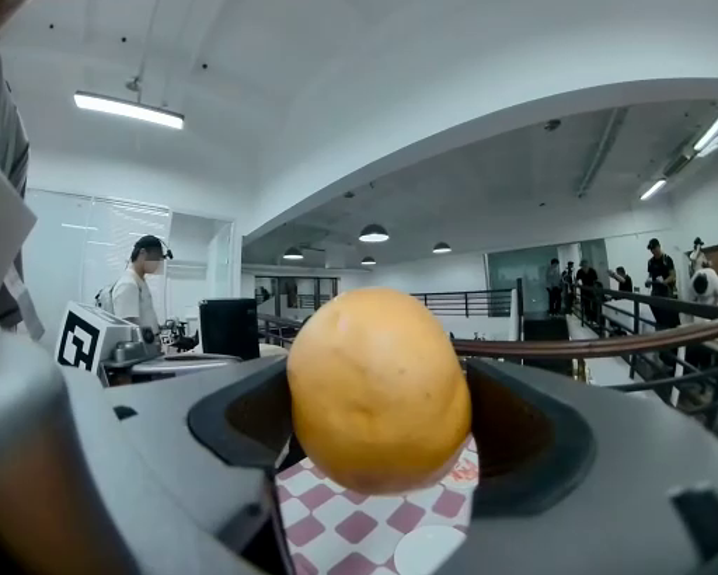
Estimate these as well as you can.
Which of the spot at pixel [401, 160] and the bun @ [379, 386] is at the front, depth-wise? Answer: The bun @ [379, 386]
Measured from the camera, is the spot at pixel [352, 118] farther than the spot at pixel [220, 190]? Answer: No
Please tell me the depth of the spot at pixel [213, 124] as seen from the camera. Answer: 2.3 m
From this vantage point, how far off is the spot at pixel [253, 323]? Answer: 1.5 m
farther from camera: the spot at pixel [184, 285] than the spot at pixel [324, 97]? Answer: Yes
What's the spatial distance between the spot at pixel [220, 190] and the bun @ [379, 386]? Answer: 3.8 m
